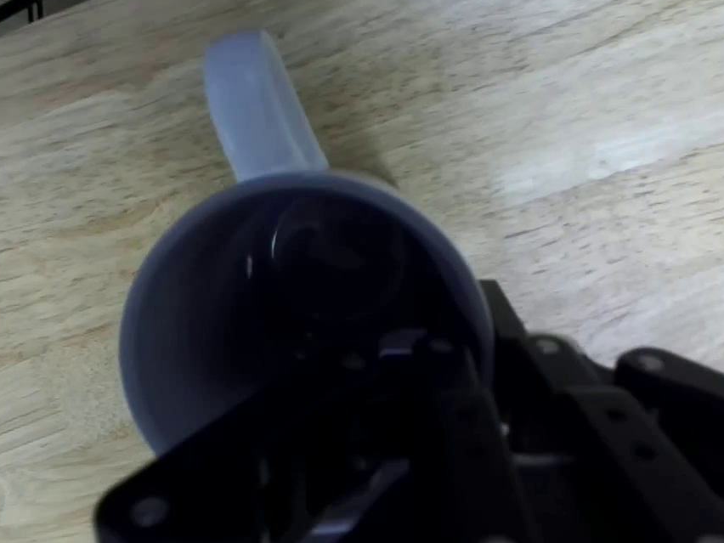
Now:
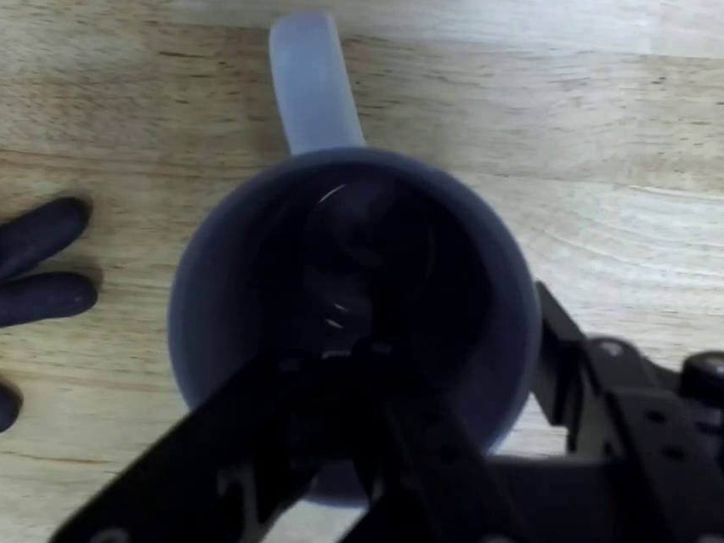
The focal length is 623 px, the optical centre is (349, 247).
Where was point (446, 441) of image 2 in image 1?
on the gripper
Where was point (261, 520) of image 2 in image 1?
on the gripper
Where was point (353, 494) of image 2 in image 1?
on the gripper
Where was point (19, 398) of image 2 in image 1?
out of view
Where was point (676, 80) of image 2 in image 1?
out of view
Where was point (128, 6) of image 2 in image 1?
[461, 209]
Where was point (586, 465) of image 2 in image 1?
on the gripper
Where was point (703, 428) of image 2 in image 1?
on the gripper
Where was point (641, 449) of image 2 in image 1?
on the gripper
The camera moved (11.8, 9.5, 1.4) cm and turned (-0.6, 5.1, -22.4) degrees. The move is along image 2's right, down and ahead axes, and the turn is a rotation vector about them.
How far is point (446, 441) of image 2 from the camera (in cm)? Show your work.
In image 1: it moves with the camera, so can't triangulate
Depth ≈ 9.2 cm
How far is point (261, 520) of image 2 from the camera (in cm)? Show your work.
In image 1: it moves with the camera, so can't triangulate
Depth ≈ 11.1 cm
